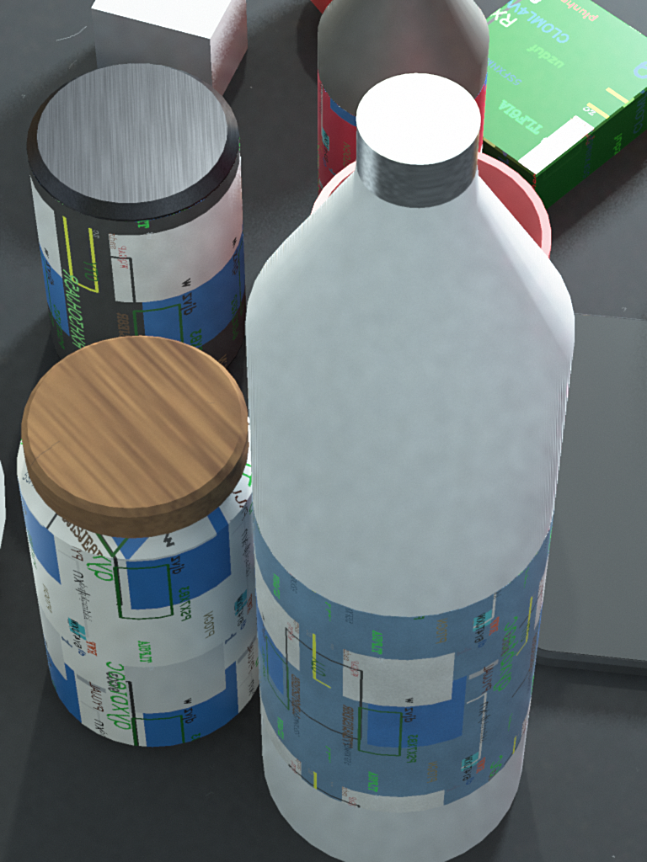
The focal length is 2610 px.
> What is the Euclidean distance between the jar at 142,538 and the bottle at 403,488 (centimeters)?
12.9 centimetres.
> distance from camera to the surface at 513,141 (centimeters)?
101.3 centimetres.
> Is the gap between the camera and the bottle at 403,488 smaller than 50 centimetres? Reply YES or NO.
NO.
